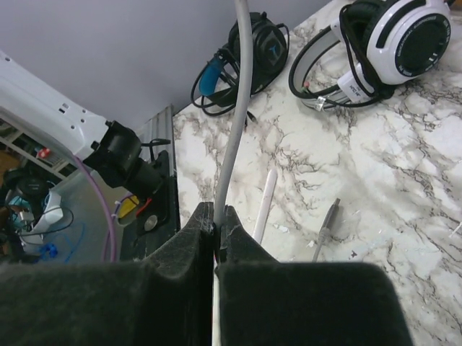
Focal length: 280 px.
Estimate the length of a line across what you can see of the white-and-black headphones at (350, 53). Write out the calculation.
Real size ~ 20.9 cm
Edge pixels: (295, 58), (446, 46)
Size in pixels = sqrt((446 - 295)**2 + (58 - 46)**2) = 151 px
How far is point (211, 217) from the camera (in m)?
0.120
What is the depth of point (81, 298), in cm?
3.0
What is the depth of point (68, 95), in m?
0.688
